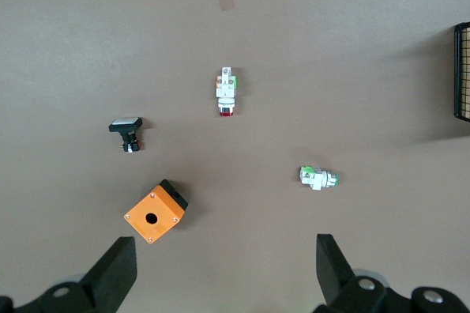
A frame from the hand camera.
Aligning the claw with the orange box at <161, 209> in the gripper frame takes 14.1 centimetres to the left and 11.6 centimetres down.
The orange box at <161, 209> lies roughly 40.7 centimetres from the fingertips.
